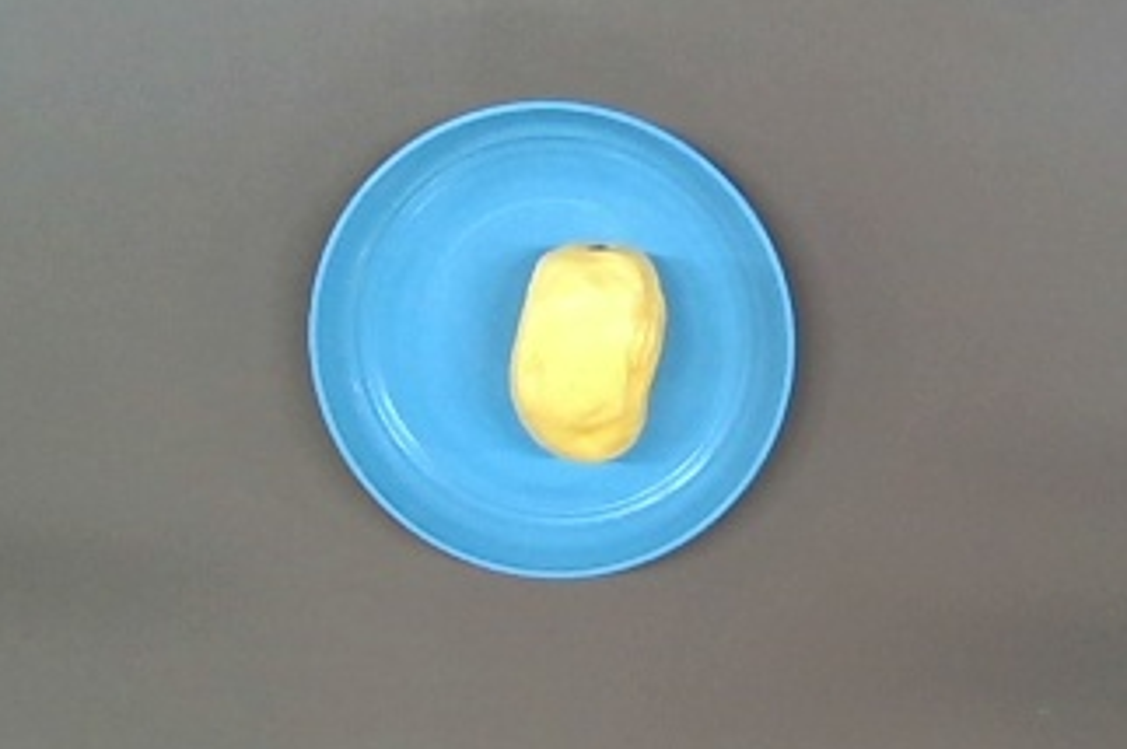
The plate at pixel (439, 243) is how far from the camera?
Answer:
0.565 meters
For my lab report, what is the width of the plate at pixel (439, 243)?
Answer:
0.200 meters
